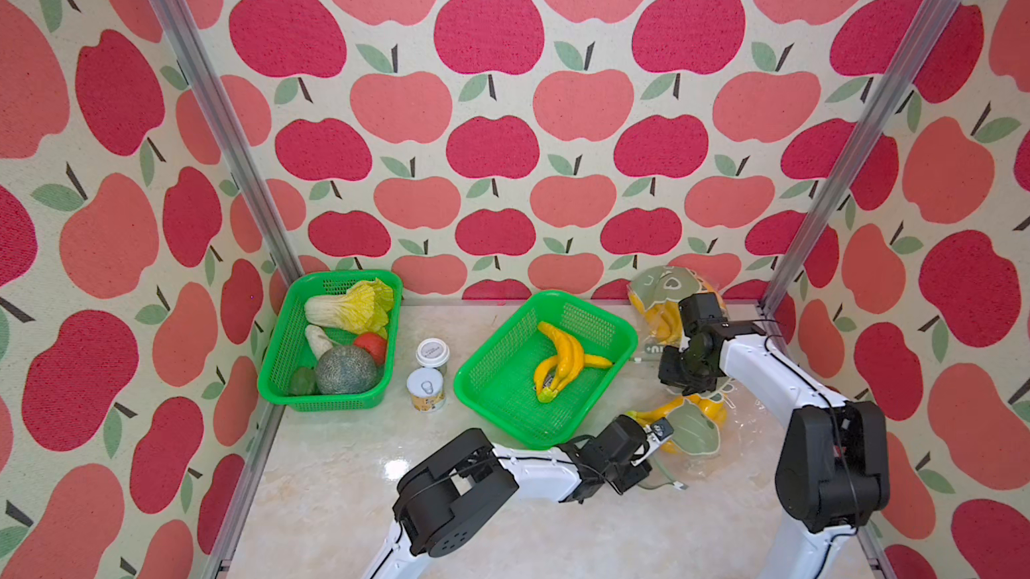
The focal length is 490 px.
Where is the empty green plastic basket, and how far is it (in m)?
(498, 378), 1.077 m
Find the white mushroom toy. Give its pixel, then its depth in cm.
(318, 342), 110.0 cm
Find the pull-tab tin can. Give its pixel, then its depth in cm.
(425, 385), 100.8 cm
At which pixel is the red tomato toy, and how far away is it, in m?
(370, 341), 1.066 m
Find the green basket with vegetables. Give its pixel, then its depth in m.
(333, 341), 1.116 m
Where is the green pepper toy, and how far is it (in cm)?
(303, 381), 101.5 cm
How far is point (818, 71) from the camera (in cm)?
86.1
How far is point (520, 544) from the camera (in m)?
0.864
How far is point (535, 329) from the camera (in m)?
1.133
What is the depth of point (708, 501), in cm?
91.4
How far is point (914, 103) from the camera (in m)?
0.828
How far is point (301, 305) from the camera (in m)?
1.143
